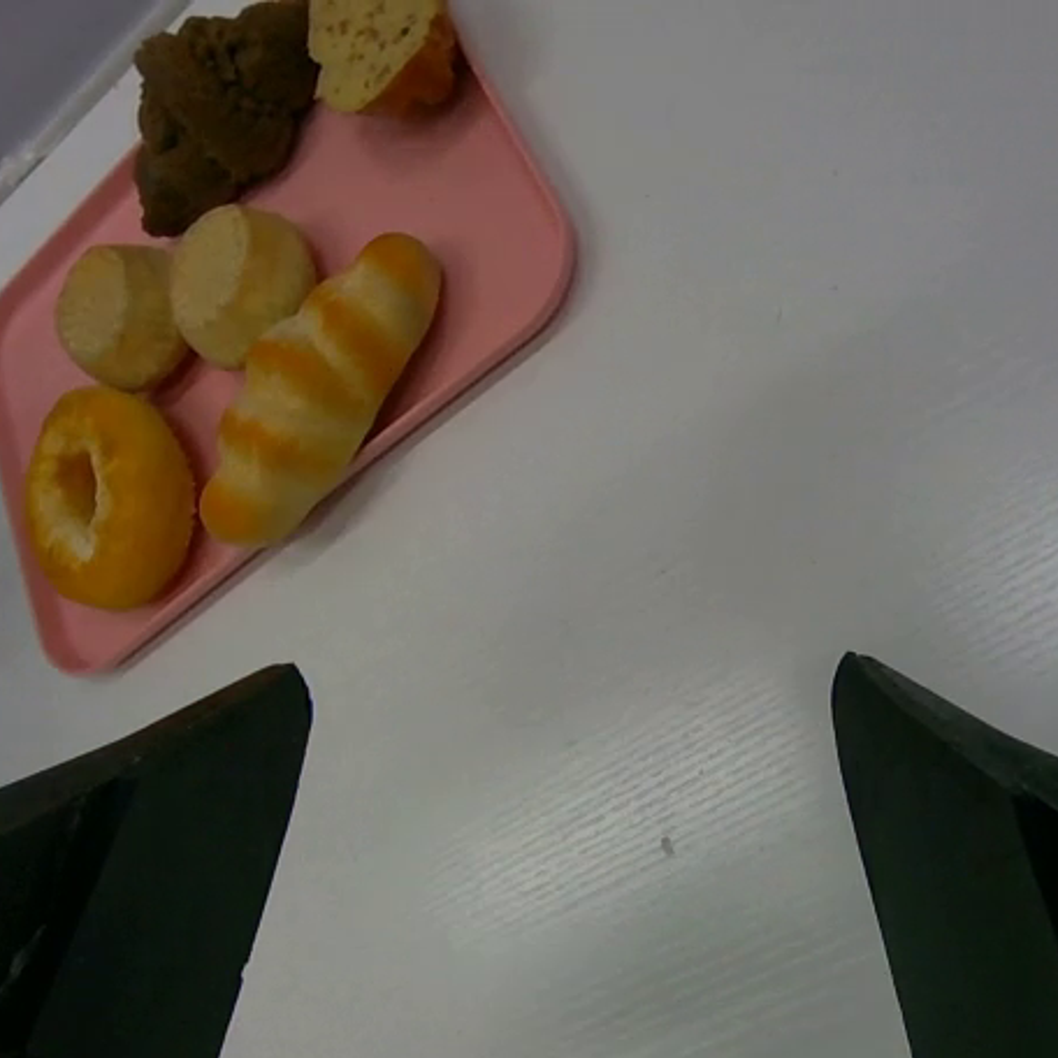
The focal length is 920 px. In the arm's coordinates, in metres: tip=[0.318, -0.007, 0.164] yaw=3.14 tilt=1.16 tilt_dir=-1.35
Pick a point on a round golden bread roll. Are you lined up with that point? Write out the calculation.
Round golden bread roll: at (242, 261)
Going straight down, the gripper lands at: (804, 721)
Error right in the image ≈ -0.188 m
Error up in the image ≈ 0.176 m
Image right, in the arm's axes = (cos(yaw), sin(yaw)) = (cos(3.14), sin(3.14)) = (-1.000, 0.002)
Image up, in the arm's axes = (-sin(yaw), cos(yaw)) = (-0.002, -1.000)
Move = error right · image right + error up · image up = -0.188 · (-1.000, 0.002) + 0.176 · (-0.002, -1.000) = (0.188, -0.176) m
New position = tip + move = (0.318, -0.007) + (0.188, -0.176) = (0.506, -0.183) m
Distance to move = √(0.188² + (-0.176)²) = 0.258 m
Lined up (within 0.02 m)? 0.258 ≥ 0.02, so no
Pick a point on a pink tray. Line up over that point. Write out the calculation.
Pink tray: at (453, 179)
Going straight down, the gripper lands at: (804, 721)
Error right in the image ≈ -0.118 m
Error up in the image ≈ 0.211 m
Image right, in the arm's axes = (cos(yaw), sin(yaw)) = (cos(3.14), sin(3.14)) = (-1.000, 0.002)
Image up, in the arm's axes = (-sin(yaw), cos(yaw)) = (-0.002, -1.000)
Move = error right · image right + error up · image up = -0.118 · (-1.000, 0.002) + 0.211 · (-0.002, -1.000) = (0.118, -0.211) m
New position = tip + move = (0.318, -0.007) + (0.118, -0.211) = (0.436, -0.218) m
Distance to move = √(0.118² + (-0.211)²) = 0.242 m
Lined up to begin with (within 0.02 m)? 0.242 ≥ 0.02, so no
